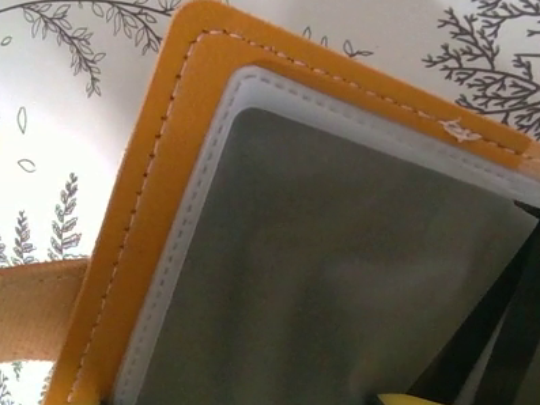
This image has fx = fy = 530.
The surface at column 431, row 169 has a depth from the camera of 82 millimetres.
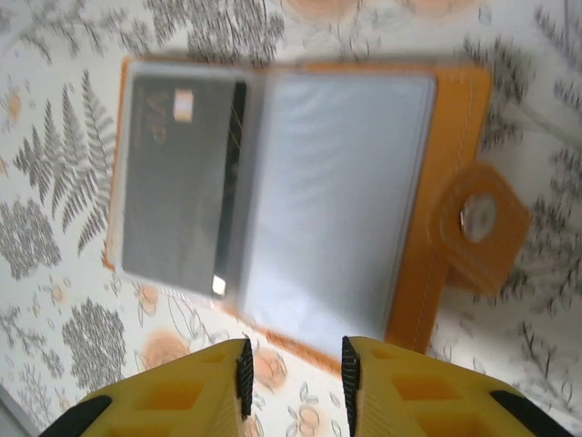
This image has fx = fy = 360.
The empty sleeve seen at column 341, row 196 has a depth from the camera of 115 millimetres.
